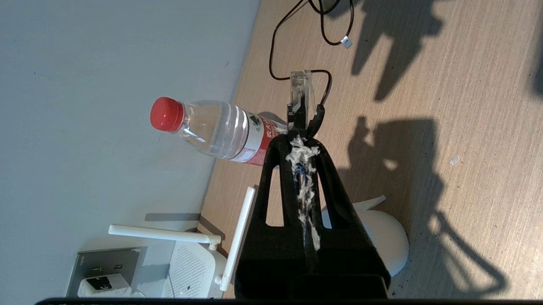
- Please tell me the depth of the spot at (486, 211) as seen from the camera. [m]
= 0.257
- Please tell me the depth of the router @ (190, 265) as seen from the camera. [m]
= 0.474
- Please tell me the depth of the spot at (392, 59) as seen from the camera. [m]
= 0.340
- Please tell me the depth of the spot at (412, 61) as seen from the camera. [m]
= 0.326
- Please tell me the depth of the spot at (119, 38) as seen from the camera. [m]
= 0.376
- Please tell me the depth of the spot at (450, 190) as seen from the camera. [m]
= 0.278
